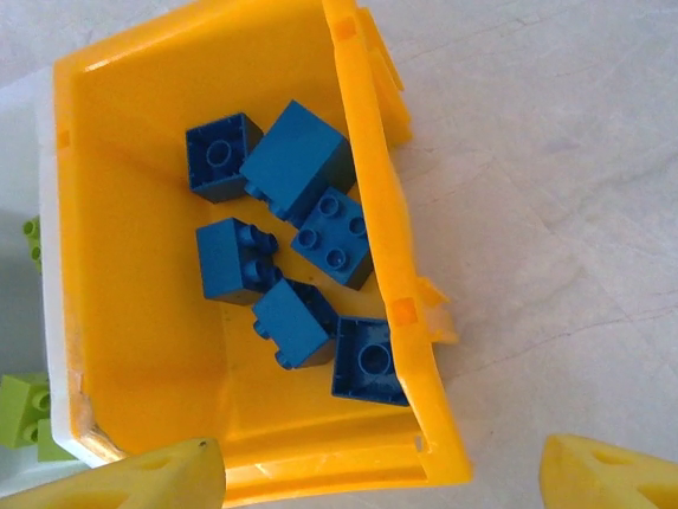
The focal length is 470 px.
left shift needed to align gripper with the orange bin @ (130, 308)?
Yes.

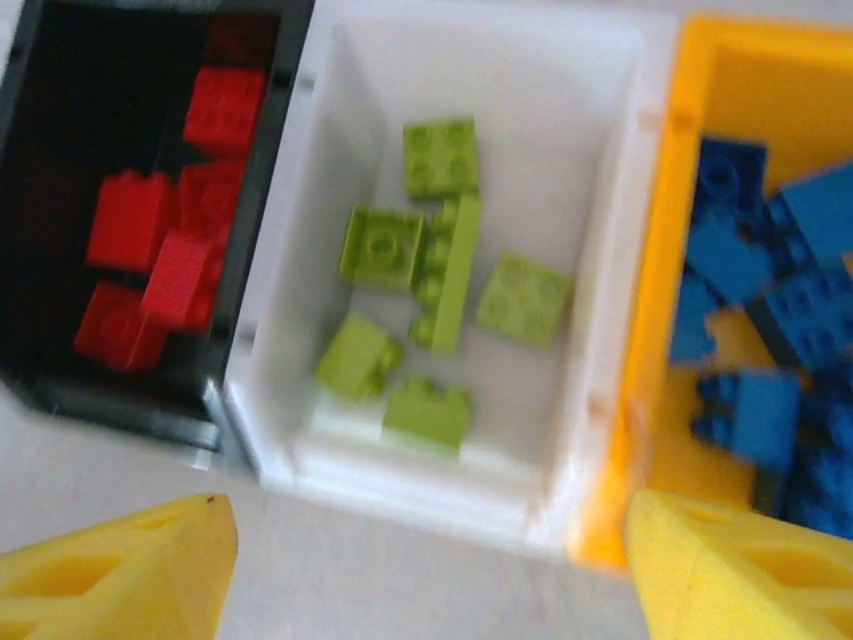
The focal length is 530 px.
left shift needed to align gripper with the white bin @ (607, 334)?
No.

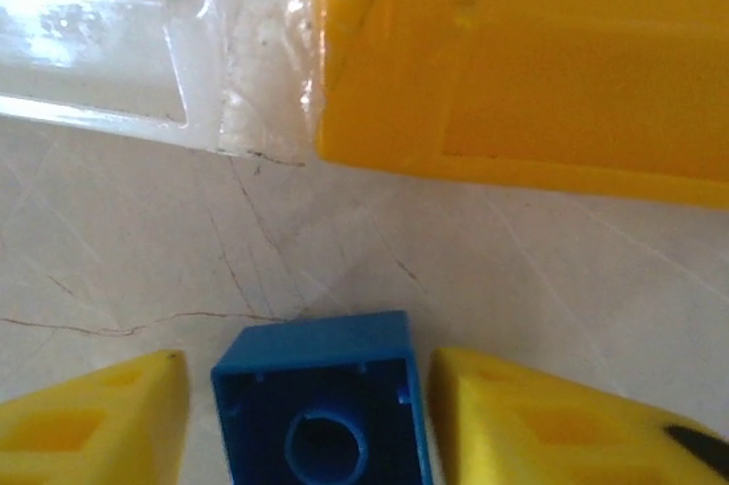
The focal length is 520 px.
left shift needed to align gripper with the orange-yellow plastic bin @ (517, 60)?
No.

